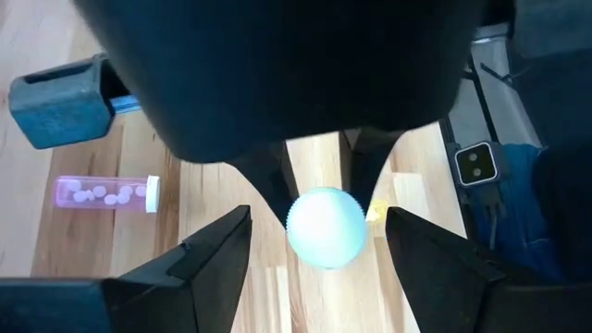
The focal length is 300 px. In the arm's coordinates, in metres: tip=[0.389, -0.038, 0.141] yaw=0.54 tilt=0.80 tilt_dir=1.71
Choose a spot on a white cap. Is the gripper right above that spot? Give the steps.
White cap: pixel (153, 183)
Going straight down, the gripper lands at: (325, 221)
Error right in the picture: about -0.072 m
Error up in the picture: about 0.047 m
Picture right, in the arm's axes = (cos(yaw), sin(yaw)) = (cos(0.54), sin(0.54)) = (0.858, 0.514)
Picture up, in the arm's axes = (-sin(yaw), cos(yaw)) = (-0.514, 0.858)
Move = error right * picture right + error up * picture up = -0.072 * (0.858, 0.514) + 0.047 * (-0.514, 0.858) = (-0.086, 0.003) m
Target = tip + move = (0.389, -0.038) + (-0.086, 0.003) = (0.303, -0.035) m
Length of the move = sqrt((-0.086)^2 + 0.003^2) = 0.086 m
Lined up (within 0.02 m)? 0.086 >= 0.02, so no
